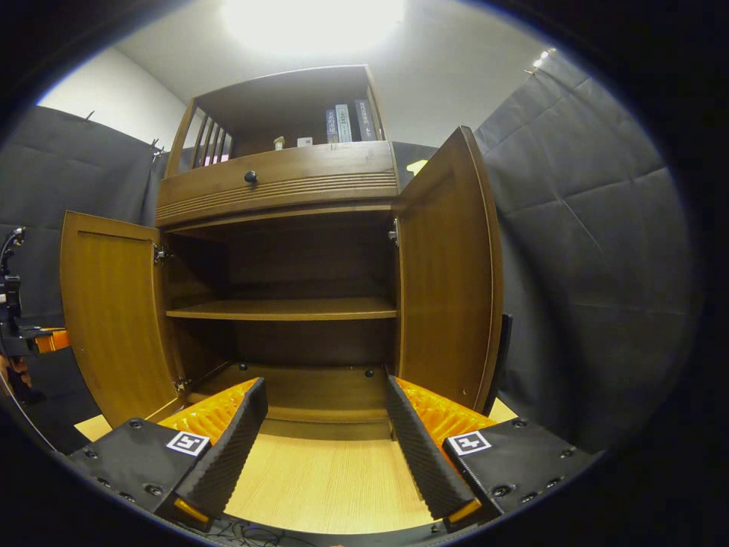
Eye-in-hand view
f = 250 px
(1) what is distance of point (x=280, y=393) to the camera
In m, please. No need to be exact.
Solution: About 0.56 meters from the camera.
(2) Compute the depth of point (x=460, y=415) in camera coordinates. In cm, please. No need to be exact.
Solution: Estimated at 9 centimeters.
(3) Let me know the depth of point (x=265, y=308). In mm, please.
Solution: 488 millimeters.
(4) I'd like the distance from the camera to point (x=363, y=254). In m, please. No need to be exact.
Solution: The camera is 0.73 meters from point (x=363, y=254).
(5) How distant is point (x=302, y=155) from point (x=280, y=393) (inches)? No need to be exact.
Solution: About 26 inches apart.
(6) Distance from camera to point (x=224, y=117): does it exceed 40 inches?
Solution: no
